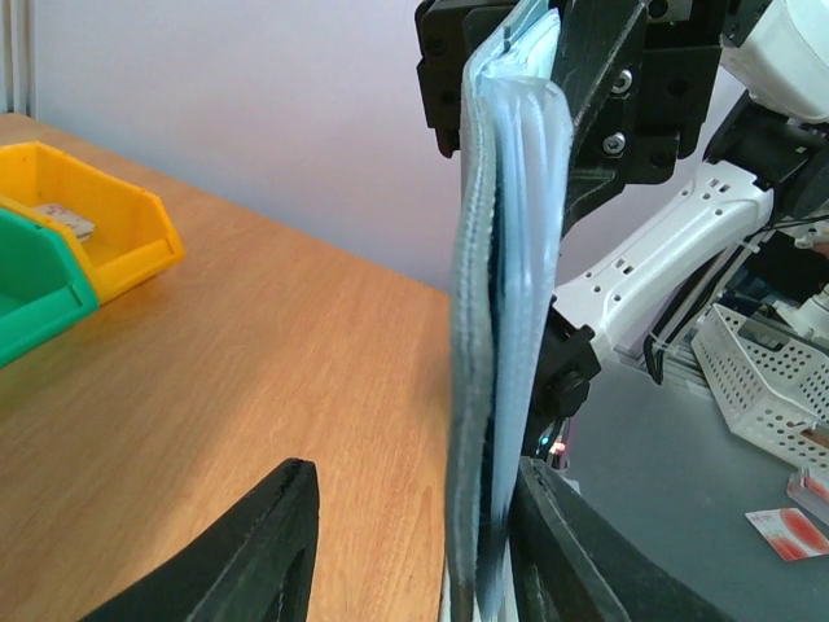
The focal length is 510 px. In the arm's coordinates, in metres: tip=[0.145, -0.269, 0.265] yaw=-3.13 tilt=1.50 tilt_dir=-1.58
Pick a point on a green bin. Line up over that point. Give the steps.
Green bin: at (47, 294)
Spot straight below the gripper: (413, 486)
Error right in the picture ≈ -0.251 m
Error up in the picture ≈ 0.298 m
Picture right, in the arm's axes = (cos(yaw), sin(yaw)) = (cos(-3.13), sin(-3.13)) = (-1.000, -0.012)
Picture up, in the arm's axes = (-sin(yaw), cos(yaw)) = (0.012, -1.000)
Move = error right · picture right + error up · picture up = -0.251 · (-1.000, -0.012) + 0.298 · (0.012, -1.000) = (0.255, -0.295) m
Target = tip + move = (0.145, -0.269) + (0.255, -0.295) = (0.400, -0.564) m
Distance to move = √(0.255² + (-0.295)²) = 0.390 m
Lined up before moving (within 0.02 m)? 0.390 ≥ 0.02, so no
